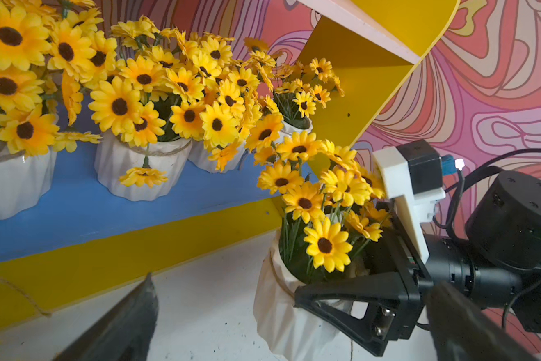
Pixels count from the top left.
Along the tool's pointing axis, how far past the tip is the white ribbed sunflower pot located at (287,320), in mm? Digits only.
80
